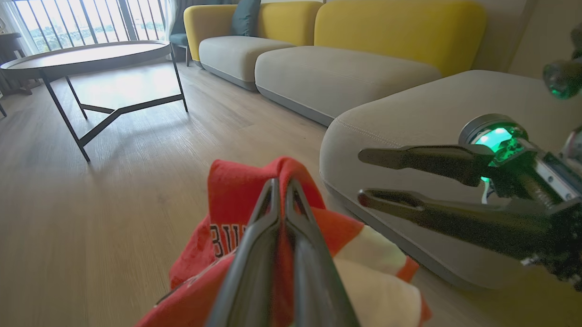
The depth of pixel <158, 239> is 761 millimetres.
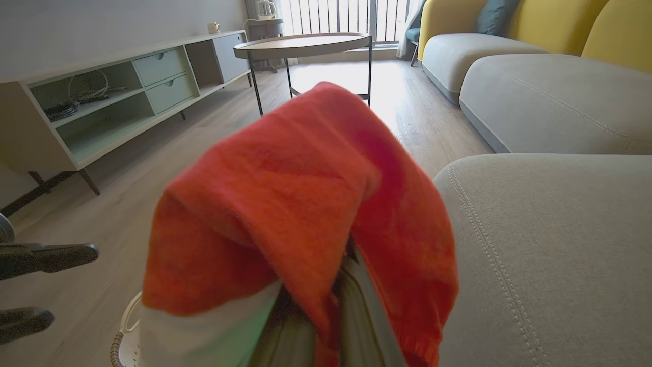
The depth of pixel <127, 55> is 1227 millimetres.
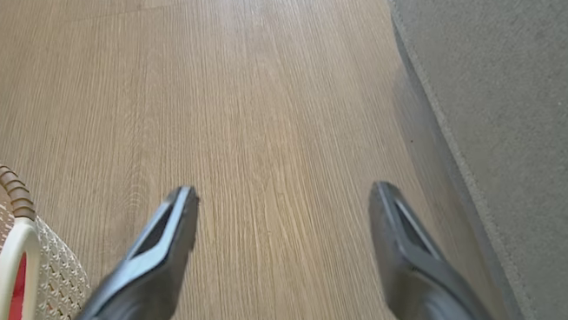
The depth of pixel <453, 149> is 287 millimetres.
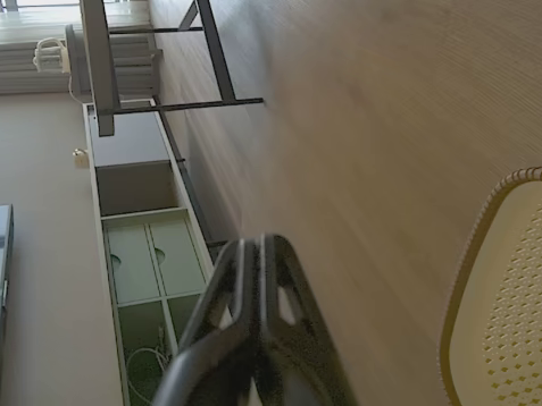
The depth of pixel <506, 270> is 524 millimetres.
